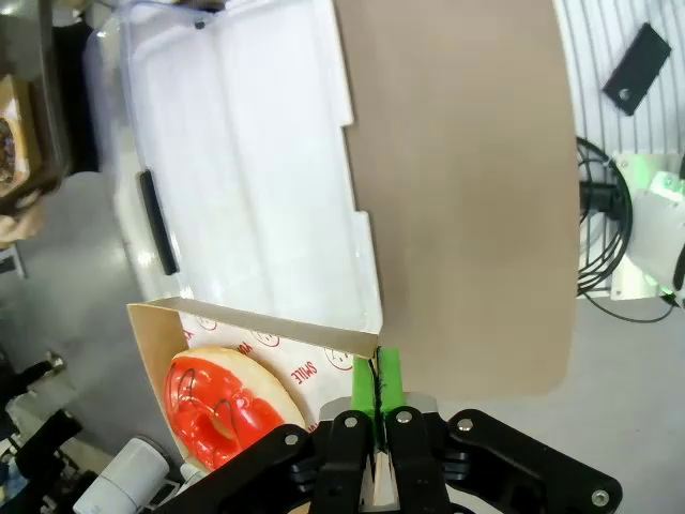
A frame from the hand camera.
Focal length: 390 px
1. Quick one: the red donut located at (218, 403) or point (632, 195), which is farther out from the camera?
Point (632, 195).
2. So which is further, point (125, 97) or point (413, 134)?
Point (413, 134).
3. Find which of point (316, 199) and point (280, 314) lies farther from the camera.
Point (280, 314).
4. Compute the depth of point (627, 125) in camera coordinates. [millimeters]
Around 439mm.
